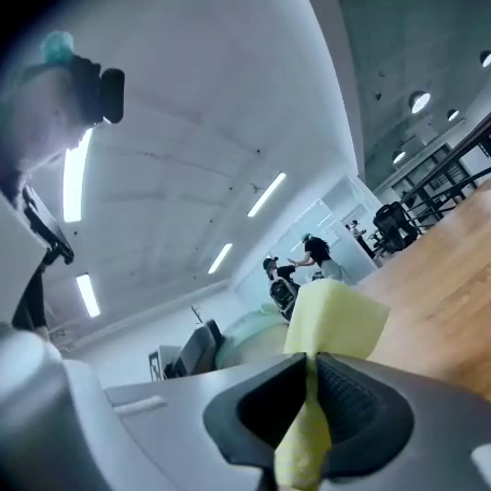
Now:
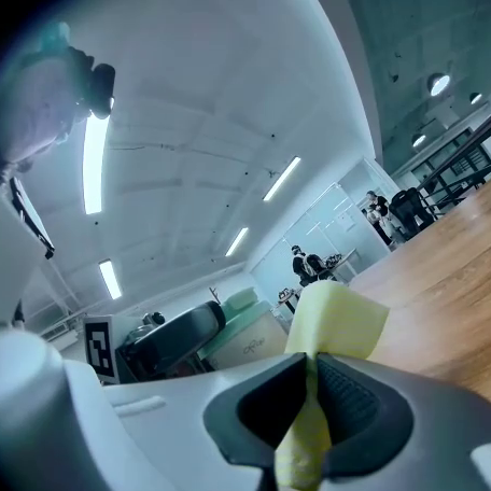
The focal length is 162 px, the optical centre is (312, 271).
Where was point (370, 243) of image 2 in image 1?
[355, 258]
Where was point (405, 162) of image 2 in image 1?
[385, 178]
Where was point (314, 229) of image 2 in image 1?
[299, 246]
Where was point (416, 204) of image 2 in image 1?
[399, 217]
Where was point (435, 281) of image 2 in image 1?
[453, 287]
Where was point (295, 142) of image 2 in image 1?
[280, 158]
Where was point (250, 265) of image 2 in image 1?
[234, 282]
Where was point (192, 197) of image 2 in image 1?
[174, 211]
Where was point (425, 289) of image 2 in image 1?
[444, 296]
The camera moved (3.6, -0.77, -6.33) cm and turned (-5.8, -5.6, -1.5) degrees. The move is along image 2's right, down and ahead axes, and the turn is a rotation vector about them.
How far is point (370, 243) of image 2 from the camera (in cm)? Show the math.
Same point in image 1: (355, 258)
Lens distortion: small
Without the rotation = (355, 258) rotated by (5.8, 5.6, 1.5) degrees = (374, 242)
Shift in x = 374 − 370 = 4 px, too small to triangulate
Depth by eye ≈ 382.7 cm
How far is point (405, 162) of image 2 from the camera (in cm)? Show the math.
Same point in image 1: (385, 178)
Lens distortion: too large to triangulate
Depth by eye ≈ 450.2 cm
